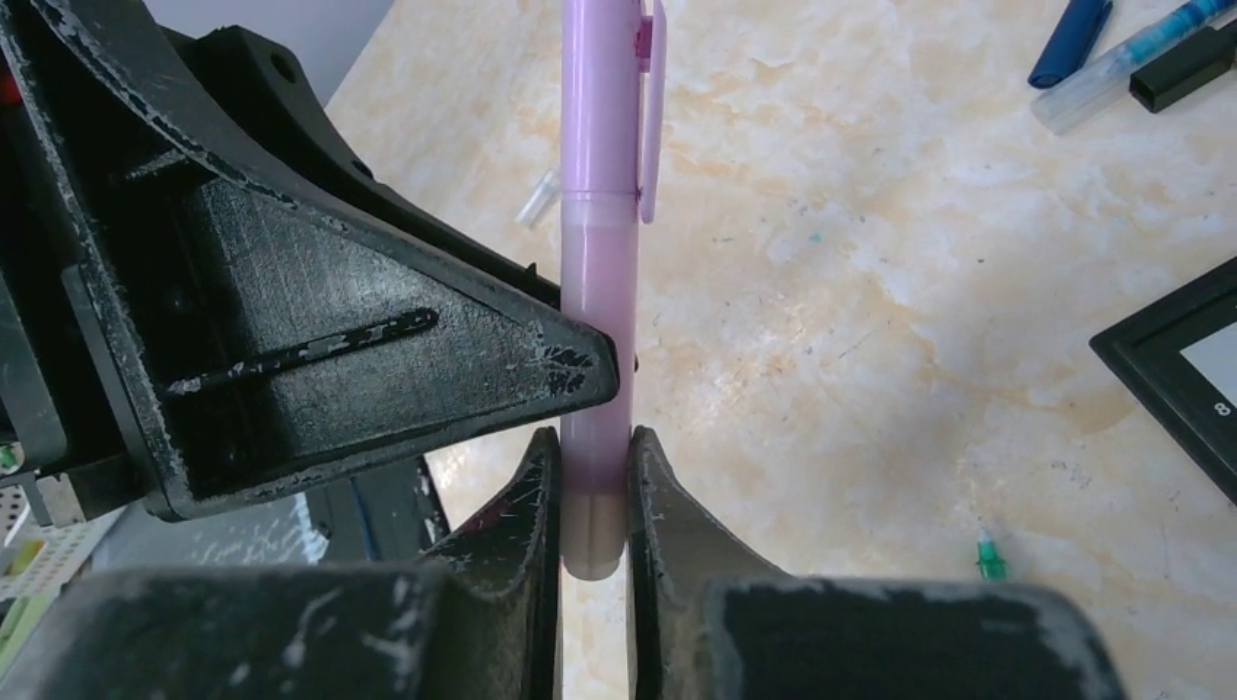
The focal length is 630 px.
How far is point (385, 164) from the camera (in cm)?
54.6
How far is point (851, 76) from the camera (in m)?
0.290
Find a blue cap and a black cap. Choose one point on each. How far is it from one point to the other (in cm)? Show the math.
Blue cap: pixel (1067, 51), depth ≈ 22.8 cm
Black cap: pixel (1196, 61), depth ≈ 20.3 cm
Gap in the image plane ≈ 2.8 cm
Depth gap = 22.8 − 20.3 = 2.5 cm
Total distance = √(gap in the image plane² + depth gap²) = √(2.8² + 2.5²) = 3.8 cm
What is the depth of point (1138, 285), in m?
0.204
